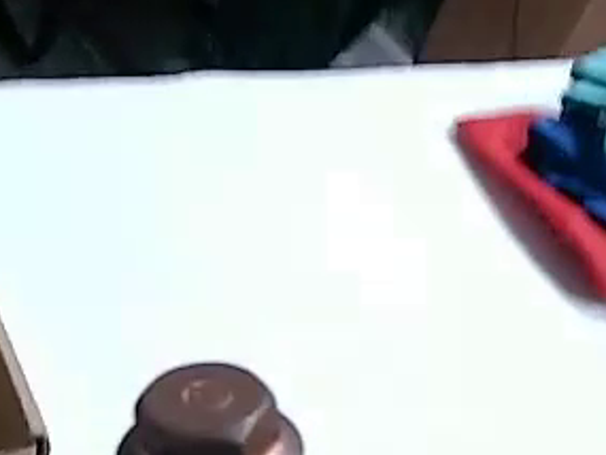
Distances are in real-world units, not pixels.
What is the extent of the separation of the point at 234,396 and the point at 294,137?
1.313 feet

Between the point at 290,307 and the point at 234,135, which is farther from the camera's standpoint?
the point at 234,135

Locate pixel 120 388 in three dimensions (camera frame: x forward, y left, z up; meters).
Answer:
(0.342, 0.067, -0.058)

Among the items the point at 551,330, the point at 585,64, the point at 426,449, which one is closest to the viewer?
the point at 426,449

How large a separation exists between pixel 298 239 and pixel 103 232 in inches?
3.56

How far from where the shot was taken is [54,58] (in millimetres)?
1808

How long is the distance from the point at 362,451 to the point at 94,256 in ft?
0.46

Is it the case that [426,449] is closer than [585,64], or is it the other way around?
[426,449]

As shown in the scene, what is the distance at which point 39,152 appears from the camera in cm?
44.5

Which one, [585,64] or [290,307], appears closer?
[290,307]

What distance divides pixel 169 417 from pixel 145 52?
1.87 m

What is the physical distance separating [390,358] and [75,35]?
1632 millimetres

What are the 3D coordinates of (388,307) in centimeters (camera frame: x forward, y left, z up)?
(42.3, -3.8, -3.5)

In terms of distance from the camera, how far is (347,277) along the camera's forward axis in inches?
17.00

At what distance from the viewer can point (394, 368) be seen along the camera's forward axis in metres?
0.39

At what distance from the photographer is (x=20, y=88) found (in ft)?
1.58

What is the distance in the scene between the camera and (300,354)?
385 mm

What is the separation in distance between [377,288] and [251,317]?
0.220 ft

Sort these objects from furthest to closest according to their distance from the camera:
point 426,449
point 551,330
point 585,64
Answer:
point 585,64, point 551,330, point 426,449

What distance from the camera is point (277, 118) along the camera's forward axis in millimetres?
523

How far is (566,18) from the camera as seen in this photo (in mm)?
1891

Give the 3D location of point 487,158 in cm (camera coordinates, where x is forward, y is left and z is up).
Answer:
(51.7, -9.7, 3.6)

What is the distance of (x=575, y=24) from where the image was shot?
187.5cm
